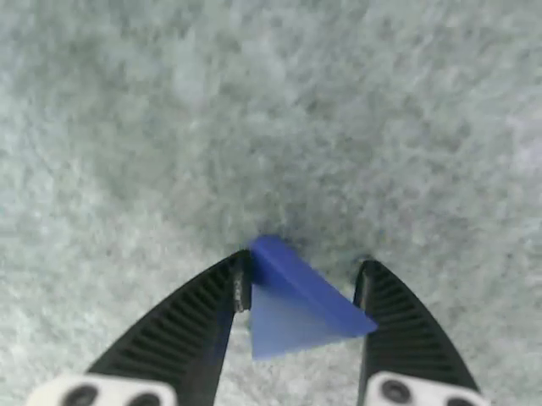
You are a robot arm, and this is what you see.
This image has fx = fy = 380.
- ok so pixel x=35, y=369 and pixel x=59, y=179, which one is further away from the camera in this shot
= pixel x=35, y=369
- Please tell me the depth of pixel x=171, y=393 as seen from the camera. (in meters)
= 0.073
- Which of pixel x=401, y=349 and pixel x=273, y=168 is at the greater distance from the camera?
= pixel x=273, y=168
